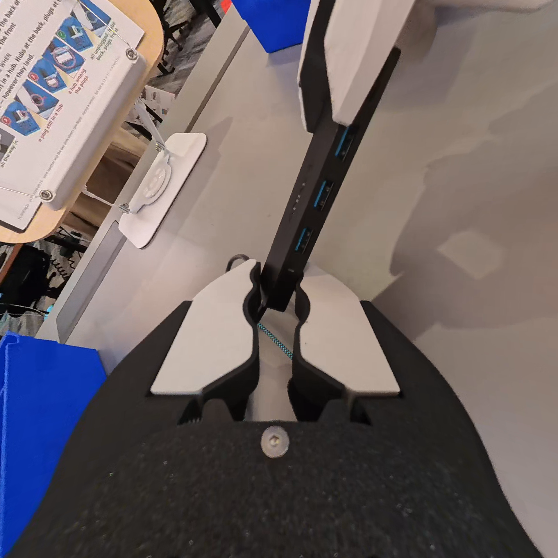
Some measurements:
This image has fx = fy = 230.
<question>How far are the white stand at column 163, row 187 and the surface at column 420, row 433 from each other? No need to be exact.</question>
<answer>47 centimetres</answer>
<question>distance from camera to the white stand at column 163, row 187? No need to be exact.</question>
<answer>41 centimetres</answer>
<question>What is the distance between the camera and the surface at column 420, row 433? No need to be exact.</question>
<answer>5 centimetres</answer>
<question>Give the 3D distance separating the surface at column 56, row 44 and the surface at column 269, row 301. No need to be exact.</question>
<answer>39 centimetres</answer>
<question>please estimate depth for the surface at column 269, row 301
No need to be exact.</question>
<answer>12 centimetres</answer>
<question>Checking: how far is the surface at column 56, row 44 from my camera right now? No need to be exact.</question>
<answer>26 centimetres</answer>
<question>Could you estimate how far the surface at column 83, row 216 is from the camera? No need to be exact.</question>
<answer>129 centimetres</answer>
